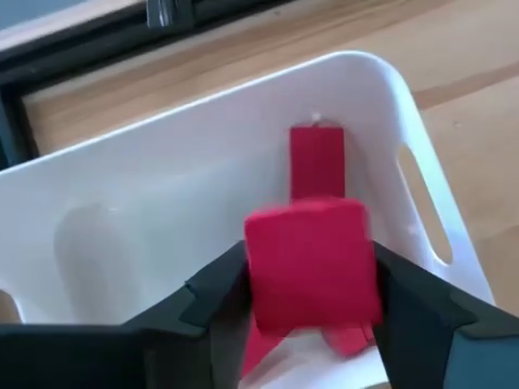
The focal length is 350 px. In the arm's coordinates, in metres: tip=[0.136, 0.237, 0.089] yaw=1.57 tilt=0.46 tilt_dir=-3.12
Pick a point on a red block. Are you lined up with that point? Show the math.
Red block: at (310, 249)
Where the gripper would land: (312, 258)
Gap right in the picture ≈ -0.002 m
Gap up in the picture ≈ 0.004 m
Picture right, in the arm's axes = (cos(yaw), sin(yaw)) = (cos(1.57), sin(1.57)) = (0.001, 1.000)
Picture up, in the arm's axes = (-sin(yaw), cos(yaw)) = (-1.000, 0.001)
Move = gap right × picture right + gap up × picture up = -0.002 × (0.001, 1.000) + 0.004 × (-1.000, 0.001) = (-0.004, -0.002) m
New position = tip + move = (0.136, 0.237) + (-0.004, -0.002) = (0.132, 0.235) m
Distance to move = √((-0.004)² + (-0.002)²) = 0.004 m
Lined up (within 0.02 m)? 0.004 < 0.02, so yes
